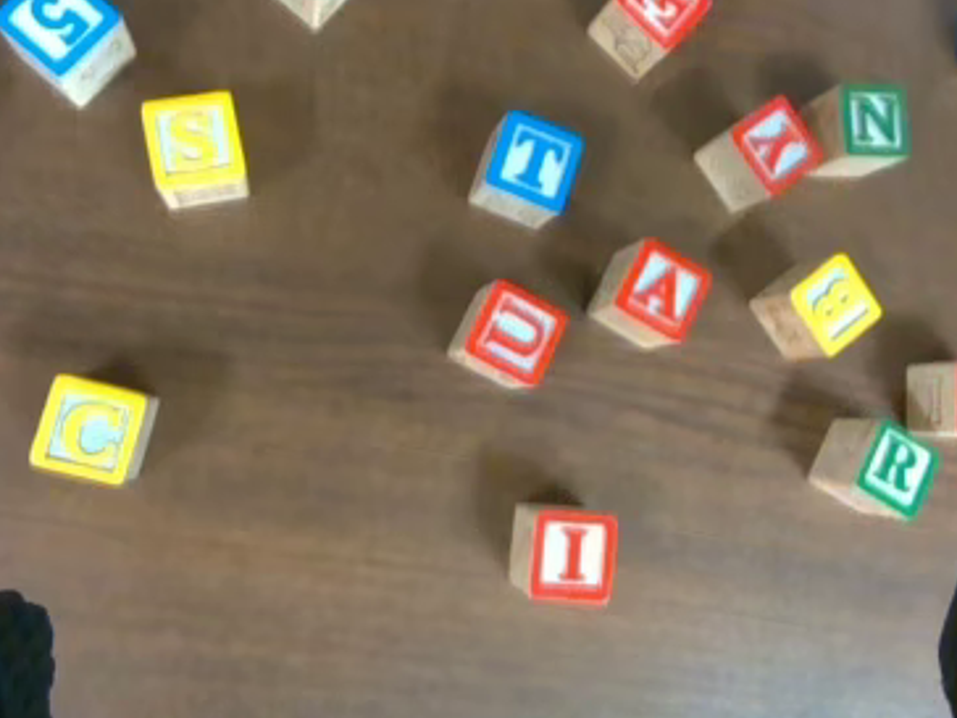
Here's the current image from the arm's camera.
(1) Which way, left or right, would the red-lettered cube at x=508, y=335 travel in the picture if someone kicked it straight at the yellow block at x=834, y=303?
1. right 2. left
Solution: 1. right
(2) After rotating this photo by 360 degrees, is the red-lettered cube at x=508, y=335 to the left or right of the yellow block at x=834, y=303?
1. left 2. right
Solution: 1. left
